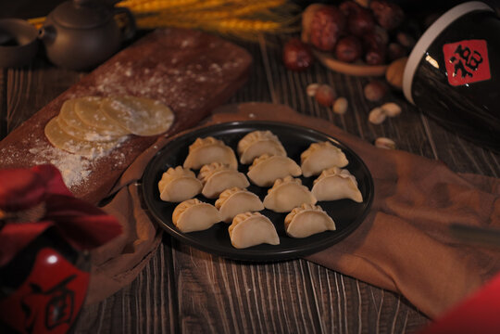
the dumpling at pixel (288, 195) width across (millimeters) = 57
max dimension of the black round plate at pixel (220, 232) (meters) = 0.28
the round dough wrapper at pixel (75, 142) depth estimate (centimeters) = 120
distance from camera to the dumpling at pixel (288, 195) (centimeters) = 111
